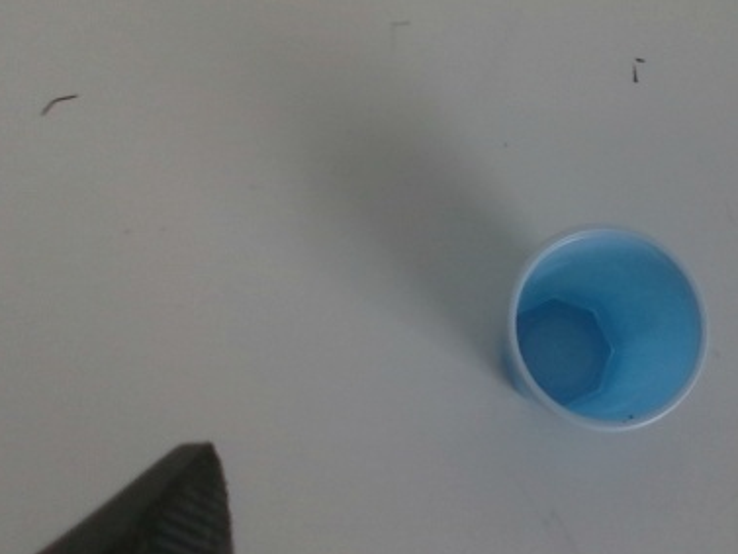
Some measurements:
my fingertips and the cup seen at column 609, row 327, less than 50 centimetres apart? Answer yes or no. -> yes
